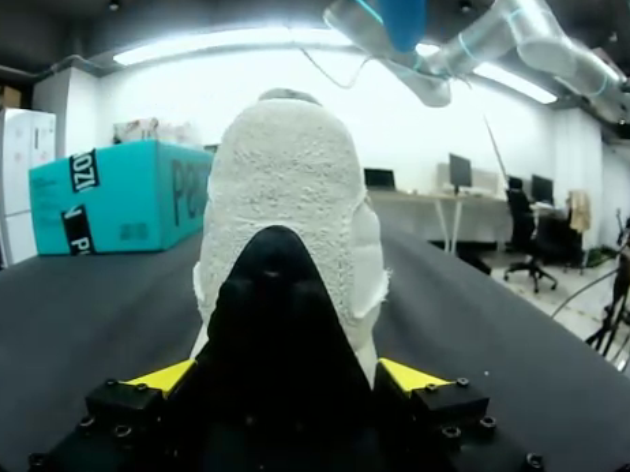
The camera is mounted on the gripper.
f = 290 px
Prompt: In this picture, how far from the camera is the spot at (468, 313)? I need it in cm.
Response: 20.0 centimetres or so.

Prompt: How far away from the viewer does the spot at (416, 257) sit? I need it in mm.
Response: That's 356 millimetres.

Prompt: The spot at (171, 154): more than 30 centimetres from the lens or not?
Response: yes

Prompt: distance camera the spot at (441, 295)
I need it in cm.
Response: It's roughly 23.6 centimetres from the lens.

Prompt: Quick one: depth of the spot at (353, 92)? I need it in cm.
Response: Its depth is about 305.3 centimetres.

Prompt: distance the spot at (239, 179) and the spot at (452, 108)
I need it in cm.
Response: Approximately 393.8 centimetres.

